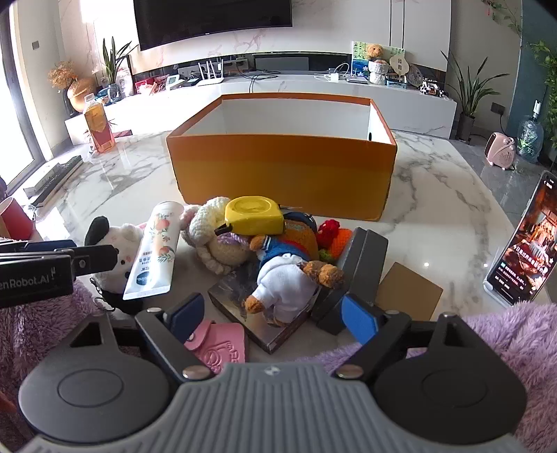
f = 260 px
Question: Depth of point (198, 54) from the viewer in metres? Roughly is fine. Answer in a sentence.
Answer: The camera is separated from point (198, 54) by 1.6m.

Question: Depth estimate for point (368, 242), please. I need it in metres. Roughly is fine. Answer in a sentence.
Answer: The camera is separated from point (368, 242) by 0.2m.

Question: How far back from the lens is point (107, 292) in metres? Roughly is fine. Answer in a sentence.
Answer: Looking through the camera, point (107, 292) is about 0.2m away.

Question: Please tell me whether point (135, 68) or point (175, 38) is farther from the camera. Answer in a sentence.
Answer: Of point (135, 68) and point (175, 38), the more remote from the camera is point (135, 68).

Question: camera to point (235, 80) distance pls
I need it in metres. Roughly is fine. Answer in a sentence.
Answer: The distance from the camera to point (235, 80) is 1.6m.

Question: how far away is point (135, 68) from point (126, 337)
I need it in metres. Roughly is fine. Answer in a sentence.
Answer: The segment joining point (126, 337) and point (135, 68) has a length of 2.6m.

